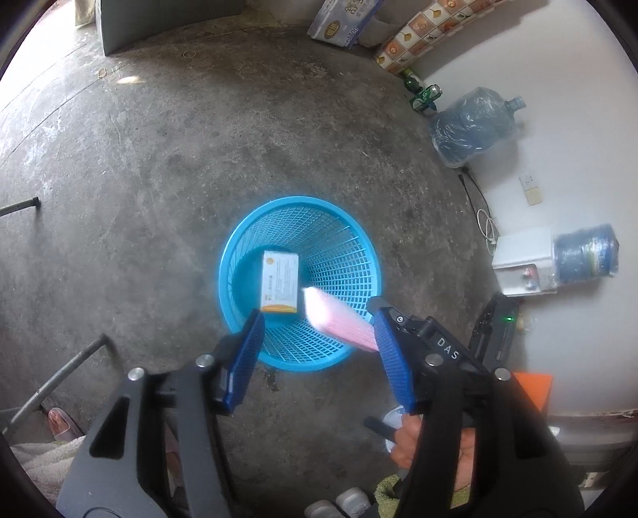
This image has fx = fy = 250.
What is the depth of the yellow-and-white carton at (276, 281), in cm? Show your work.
Actual size ≈ 7.5 cm
Endpoints: (261, 281), (298, 283)
Size in the image = √((298 - 261)² + (283 - 281)²) = 37 px
Distance from the camera = focal length · actual size / size in the image = 250 · 7.5 / 37 = 50.7 cm
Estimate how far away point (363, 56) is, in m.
0.84
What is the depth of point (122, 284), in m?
0.38
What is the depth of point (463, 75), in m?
0.79
